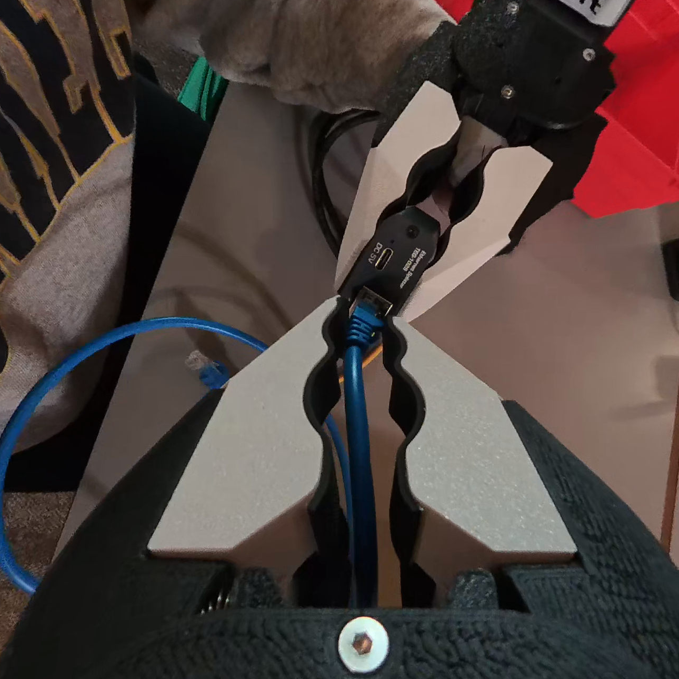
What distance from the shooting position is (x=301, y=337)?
0.117m

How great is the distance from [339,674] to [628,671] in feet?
0.108

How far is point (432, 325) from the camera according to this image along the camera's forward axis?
1.207 feet

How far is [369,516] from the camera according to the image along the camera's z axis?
0.114m

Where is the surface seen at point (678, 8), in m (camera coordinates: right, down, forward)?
(0.341, -0.331, 0.411)

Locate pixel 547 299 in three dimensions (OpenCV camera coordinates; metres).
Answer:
(0.214, -0.041, 0.422)

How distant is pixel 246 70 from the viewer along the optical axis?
1.014 ft

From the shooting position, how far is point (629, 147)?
1.118 ft

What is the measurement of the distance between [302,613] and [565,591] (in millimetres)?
36

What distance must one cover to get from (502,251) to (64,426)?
1.157 ft

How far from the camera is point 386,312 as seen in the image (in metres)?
0.152

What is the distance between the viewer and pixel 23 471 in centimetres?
37.5

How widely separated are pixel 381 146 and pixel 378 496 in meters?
0.257

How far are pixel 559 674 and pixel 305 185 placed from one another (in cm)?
33.2

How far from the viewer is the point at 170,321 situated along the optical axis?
27.0 cm

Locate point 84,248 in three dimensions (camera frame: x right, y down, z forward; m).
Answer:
(-0.166, -0.060, 0.293)

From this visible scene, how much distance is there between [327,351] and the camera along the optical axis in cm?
11.0
